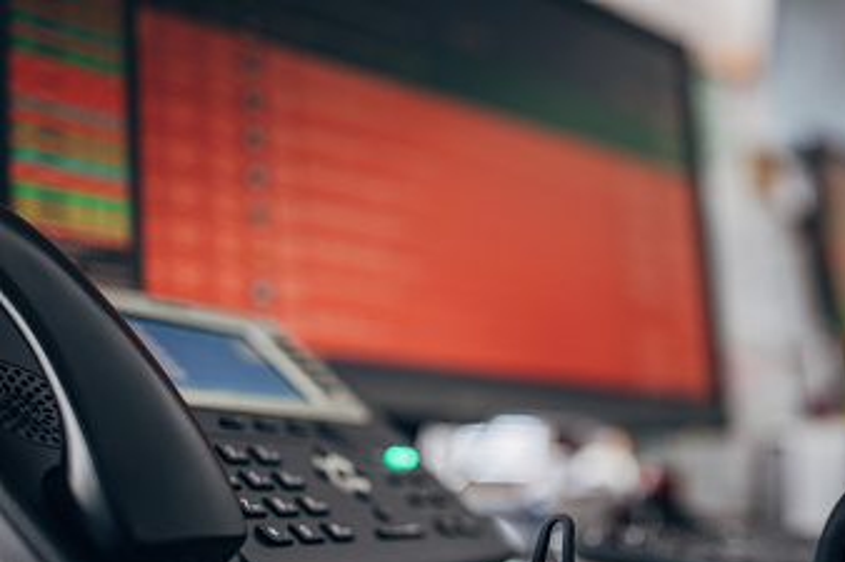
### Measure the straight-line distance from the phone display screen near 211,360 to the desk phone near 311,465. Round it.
about 7 cm

